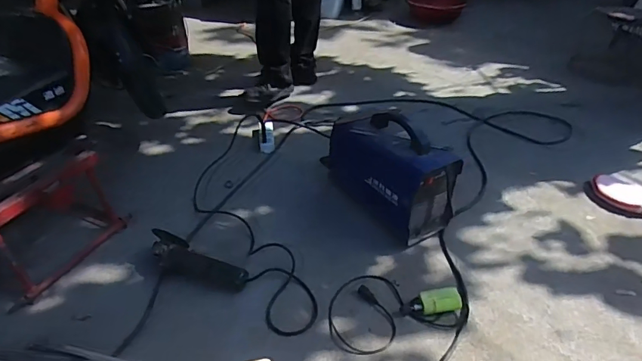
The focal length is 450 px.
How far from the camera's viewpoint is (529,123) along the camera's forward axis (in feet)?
5.666

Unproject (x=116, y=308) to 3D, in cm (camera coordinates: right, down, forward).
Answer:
(-47.0, 29.5, 103.1)

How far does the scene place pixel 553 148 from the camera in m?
1.613

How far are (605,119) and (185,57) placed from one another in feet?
6.037

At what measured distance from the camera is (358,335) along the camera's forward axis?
3.247ft

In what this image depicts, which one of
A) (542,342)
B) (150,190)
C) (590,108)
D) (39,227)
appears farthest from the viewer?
(590,108)

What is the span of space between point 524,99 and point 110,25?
62.13 inches

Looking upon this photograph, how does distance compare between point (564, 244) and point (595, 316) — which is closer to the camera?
point (595, 316)

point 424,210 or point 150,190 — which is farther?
point 150,190

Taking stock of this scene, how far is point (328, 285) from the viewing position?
3.602 feet

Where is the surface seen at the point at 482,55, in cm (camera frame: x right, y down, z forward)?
(83.1, -64.4, 230.7)

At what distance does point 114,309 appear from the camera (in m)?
1.029

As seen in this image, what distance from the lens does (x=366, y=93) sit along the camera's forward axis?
1948mm

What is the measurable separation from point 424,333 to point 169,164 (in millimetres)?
968

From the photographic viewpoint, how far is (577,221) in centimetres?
128.0

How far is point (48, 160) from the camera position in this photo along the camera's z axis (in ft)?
3.862

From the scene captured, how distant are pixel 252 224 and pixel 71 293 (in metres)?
0.466

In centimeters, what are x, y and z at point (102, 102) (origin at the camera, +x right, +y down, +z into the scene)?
(-81.8, -29.1, 168.3)

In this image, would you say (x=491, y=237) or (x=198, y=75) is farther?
(x=198, y=75)

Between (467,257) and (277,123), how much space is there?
88.6 centimetres

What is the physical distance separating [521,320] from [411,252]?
0.295 meters

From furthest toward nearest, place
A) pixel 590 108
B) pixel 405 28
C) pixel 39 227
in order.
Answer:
pixel 405 28, pixel 590 108, pixel 39 227

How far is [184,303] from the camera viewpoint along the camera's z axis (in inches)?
41.93
